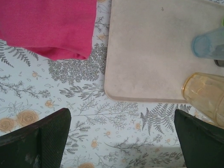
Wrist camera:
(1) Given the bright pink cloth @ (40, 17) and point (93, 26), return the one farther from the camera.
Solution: Point (93, 26), by depth.
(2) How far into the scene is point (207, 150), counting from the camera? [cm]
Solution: About 8.8 centimeters.
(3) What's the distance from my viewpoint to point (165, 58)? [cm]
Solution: It's 42.1 centimeters away.
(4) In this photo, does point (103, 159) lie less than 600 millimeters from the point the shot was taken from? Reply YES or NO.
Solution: YES.
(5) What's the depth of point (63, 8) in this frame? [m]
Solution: It's 0.309 meters away.
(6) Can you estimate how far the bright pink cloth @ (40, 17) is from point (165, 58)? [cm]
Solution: roughly 28.9 centimeters
